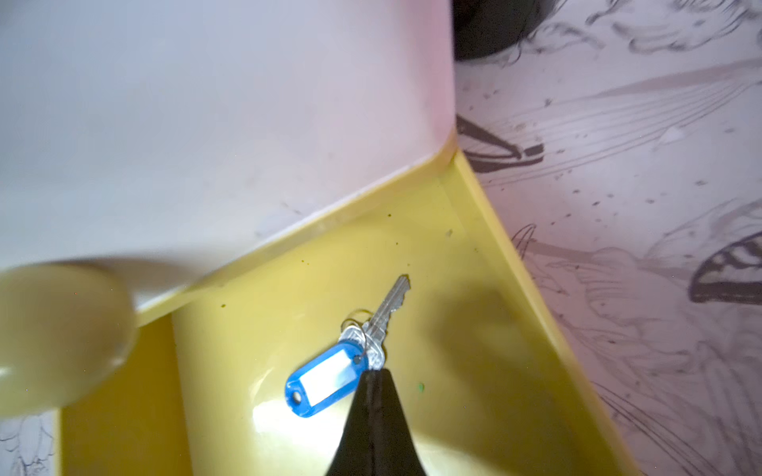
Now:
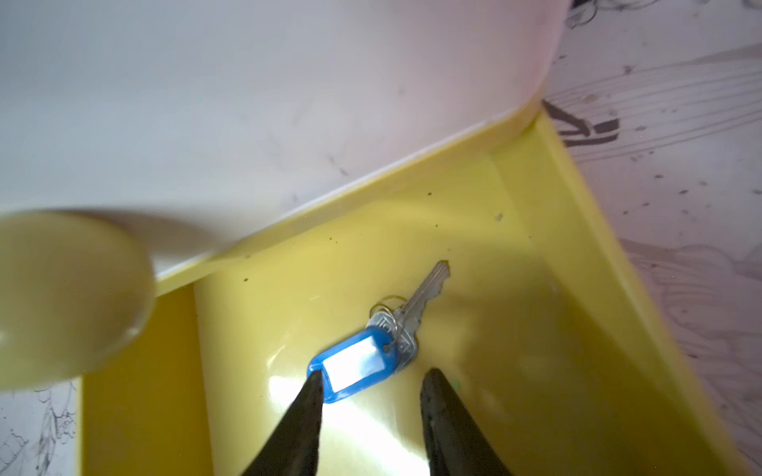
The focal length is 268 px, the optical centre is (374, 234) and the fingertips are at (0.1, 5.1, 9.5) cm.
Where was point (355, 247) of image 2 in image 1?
[326, 267]
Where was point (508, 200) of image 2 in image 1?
[456, 218]
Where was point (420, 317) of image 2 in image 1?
[386, 328]
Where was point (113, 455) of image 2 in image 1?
out of view
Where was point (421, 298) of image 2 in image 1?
[386, 310]
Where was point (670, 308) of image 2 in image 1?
[592, 302]
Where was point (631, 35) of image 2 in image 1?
[548, 74]
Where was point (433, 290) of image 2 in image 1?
[397, 302]
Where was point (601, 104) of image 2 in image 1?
[529, 132]
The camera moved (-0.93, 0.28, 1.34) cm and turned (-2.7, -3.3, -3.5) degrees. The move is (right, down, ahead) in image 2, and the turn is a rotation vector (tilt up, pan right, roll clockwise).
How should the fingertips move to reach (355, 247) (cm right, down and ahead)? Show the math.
In image 1: (326, 267)
Lens distortion: small, but non-square pixels can throw off triangulation
Depth by eye ≈ 13.7 cm
Right of the camera = (x - centre x) * depth / focal length = (355 - 374) * 13.7 / 268 = -1.0 cm
Down from the camera = (y - centre y) * depth / focal length = (247 - 234) * 13.7 / 268 = 0.7 cm
Offset = (right, down, depth) - fingertips = (-1.0, 0.7, 13.7) - (0.1, 5.1, 9.5) = (-1.1, -4.4, 4.2) cm
Between the fingers? no
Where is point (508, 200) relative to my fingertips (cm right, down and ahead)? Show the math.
In image 1: (456, 218)
Lens distortion: small
Corrected for the turn = (456, 218) rotated by (2.7, 3.3, 3.5) degrees = (475, 210)
Parallax in x = 475 - 508 = -33 px
Pixels from centre = 475 - 374 = 101 px
Depth = (focal length * move right - pixels from centre * move ahead) / parallax = (268 * (-0.93) - 101 * 1.34) / (-33) = (-249.24 - 135.34) / (-33) = -384.58 / (-33) = 11.7 cm
Right of the camera = (x - centre x) * depth / focal length = (508 - 374) * 11.7 / 268 = 5.8 cm
Down from the camera = (y - centre y) * depth / focal length = (200 - 234) * 11.7 / 268 = -1.5 cm
Offset = (right, down, depth) - fingertips = (5.8, -1.5, 11.7) - (0.1, 5.1, 9.5) = (5.7, -6.6, 2.2) cm
Between the fingers? no
